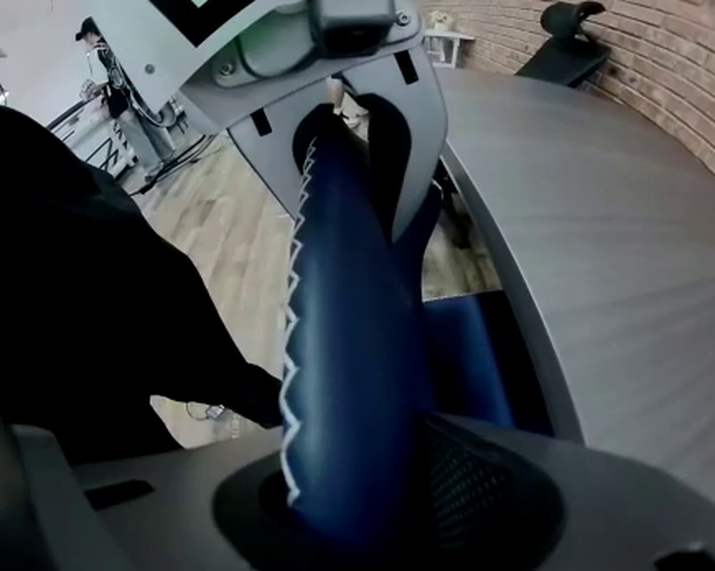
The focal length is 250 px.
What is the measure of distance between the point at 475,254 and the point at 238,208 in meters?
1.369

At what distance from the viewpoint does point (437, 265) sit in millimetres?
1037

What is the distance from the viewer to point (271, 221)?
1327mm

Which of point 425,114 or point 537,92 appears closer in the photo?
point 425,114

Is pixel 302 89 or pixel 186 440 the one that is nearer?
pixel 302 89

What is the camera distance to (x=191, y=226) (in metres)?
1.407

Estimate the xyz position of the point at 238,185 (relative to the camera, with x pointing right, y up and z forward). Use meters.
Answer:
(-0.832, 0.687, 1.595)

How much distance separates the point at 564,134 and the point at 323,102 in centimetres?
37.2

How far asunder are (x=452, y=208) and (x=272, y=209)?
3.219 feet

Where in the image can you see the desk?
[638, 301]

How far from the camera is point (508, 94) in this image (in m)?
0.346

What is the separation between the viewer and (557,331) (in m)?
0.113

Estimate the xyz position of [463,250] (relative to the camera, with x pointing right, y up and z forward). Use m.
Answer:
(0.484, 0.162, 1.065)

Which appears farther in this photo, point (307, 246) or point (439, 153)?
point (439, 153)

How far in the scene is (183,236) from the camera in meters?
1.364

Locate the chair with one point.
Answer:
[350, 349]

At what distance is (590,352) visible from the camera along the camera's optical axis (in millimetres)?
102

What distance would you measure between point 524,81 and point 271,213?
4.265 ft

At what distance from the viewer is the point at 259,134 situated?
0.098 m
